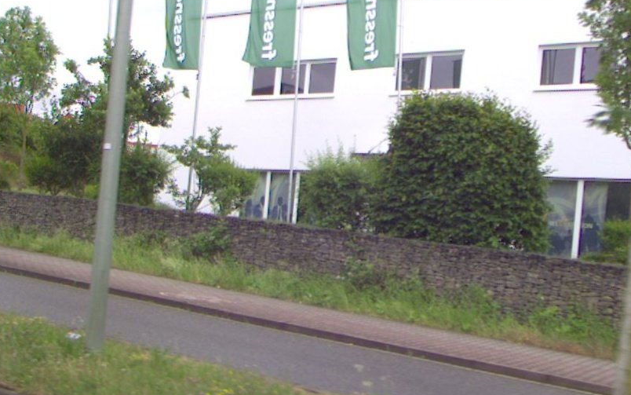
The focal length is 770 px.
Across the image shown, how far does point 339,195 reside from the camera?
57.9 feet

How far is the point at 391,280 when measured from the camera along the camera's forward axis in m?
15.3

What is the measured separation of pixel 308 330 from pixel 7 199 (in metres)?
14.7

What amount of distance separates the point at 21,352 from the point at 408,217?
10.3 metres

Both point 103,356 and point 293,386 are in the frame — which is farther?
point 103,356

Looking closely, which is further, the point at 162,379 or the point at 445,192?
the point at 445,192

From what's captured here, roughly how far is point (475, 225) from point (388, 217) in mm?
1841

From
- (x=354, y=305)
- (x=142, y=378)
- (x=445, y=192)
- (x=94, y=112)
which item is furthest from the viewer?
(x=94, y=112)

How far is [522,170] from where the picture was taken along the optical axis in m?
15.5

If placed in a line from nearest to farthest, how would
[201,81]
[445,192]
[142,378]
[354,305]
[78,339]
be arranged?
[142,378], [78,339], [354,305], [445,192], [201,81]

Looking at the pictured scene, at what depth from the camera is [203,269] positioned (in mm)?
17484

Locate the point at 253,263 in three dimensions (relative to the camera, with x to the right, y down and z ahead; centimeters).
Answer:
(-140, 144, 1748)

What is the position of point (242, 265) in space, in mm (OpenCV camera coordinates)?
(-1639, 1478, 17578)

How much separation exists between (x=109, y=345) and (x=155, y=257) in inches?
377

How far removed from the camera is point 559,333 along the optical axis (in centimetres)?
1275

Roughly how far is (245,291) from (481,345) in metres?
5.69

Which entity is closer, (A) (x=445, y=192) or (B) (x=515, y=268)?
(B) (x=515, y=268)

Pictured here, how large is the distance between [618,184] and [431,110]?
9.04 meters

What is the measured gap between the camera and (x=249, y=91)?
99.3ft

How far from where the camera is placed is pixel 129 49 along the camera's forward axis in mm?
7863

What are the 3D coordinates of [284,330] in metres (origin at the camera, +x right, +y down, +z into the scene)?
(-0.46, 1.92, 11.55)

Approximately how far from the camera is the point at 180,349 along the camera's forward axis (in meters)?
8.99

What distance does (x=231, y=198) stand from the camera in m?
19.6
